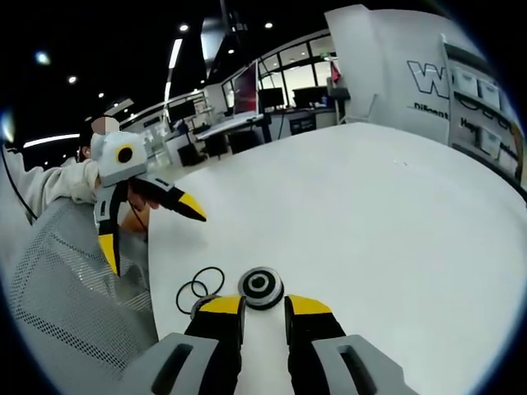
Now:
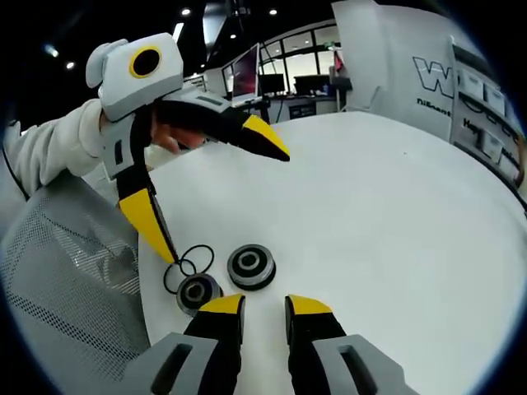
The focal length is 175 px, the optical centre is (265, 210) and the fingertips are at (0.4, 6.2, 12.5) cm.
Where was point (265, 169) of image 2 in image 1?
[267, 187]
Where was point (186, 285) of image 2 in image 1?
[200, 307]
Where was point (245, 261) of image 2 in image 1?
[255, 283]
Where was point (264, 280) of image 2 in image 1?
[273, 300]
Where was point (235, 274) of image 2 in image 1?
[246, 295]
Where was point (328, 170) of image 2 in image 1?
[329, 187]
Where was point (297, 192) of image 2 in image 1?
[299, 211]
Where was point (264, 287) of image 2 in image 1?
[273, 306]
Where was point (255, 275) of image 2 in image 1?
[265, 296]
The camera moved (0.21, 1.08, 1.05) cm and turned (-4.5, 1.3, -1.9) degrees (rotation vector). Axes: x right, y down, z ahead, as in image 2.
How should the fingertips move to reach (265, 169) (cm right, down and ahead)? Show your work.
In image 1: (267, 187)
Lens distortion: small
Corrected for the turn = (267, 187) rotated by (4.5, -1.3, 1.9) degrees = (264, 173)
Parallax in y = 173 - 169 = 4 px, too small to triangulate
Estimated depth: about 31.7 cm
Right of the camera = (x - centre x) * depth / focal length = (265 - 265) * 31.7 / 175 = 0.0 cm
Down from the camera = (y - centre y) * depth / focal length = (169 - 210) * 31.7 / 175 = -7.4 cm
From the fingertips = (right, down, depth) - fingertips = (0.0, -7.4, 31.7) - (0.4, 6.2, 12.5) = (-0.4, -13.6, 19.2) cm
Would the fingertips close on that exact spot? no
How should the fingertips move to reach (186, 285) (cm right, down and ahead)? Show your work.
In image 1: (200, 307)
Lens distortion: too large to triangulate
Estimated depth: about 13.5 cm
Right of the camera: about -7.1 cm
Down from the camera: about 6.8 cm
From the fingertips = (right, down, depth) - fingertips = (-7.1, 6.8, 13.5) - (0.4, 6.2, 12.5) = (-7.5, 0.6, 1.0) cm
Would the fingertips close on that exact spot? no
